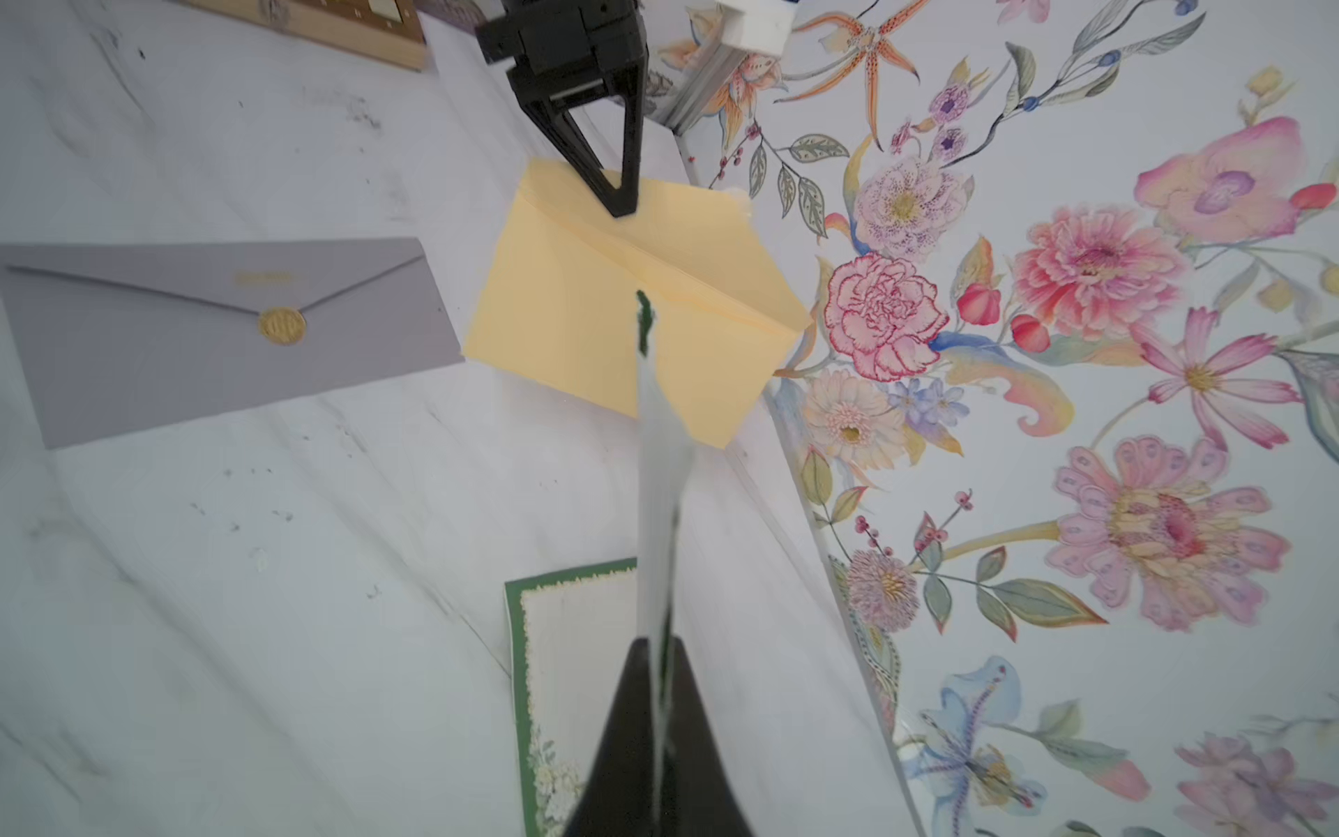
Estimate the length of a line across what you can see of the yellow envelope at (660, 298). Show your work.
Physical span ≈ 18.4 cm
Edge pixels: (500, 240), (792, 346)
Span in the image = √((792 - 500)² + (346 - 240)²) = 311 px
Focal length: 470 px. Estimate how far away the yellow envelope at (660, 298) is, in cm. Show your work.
Depth = focal length · physical span / span in the image = 470 · 18.4 / 311 = 27.8 cm
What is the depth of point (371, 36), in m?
0.431
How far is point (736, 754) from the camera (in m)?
0.403
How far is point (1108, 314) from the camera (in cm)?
41.9
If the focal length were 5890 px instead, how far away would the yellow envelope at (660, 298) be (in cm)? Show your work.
Depth = focal length · physical span / span in the image = 5890 · 18.4 / 311 = 348.5 cm
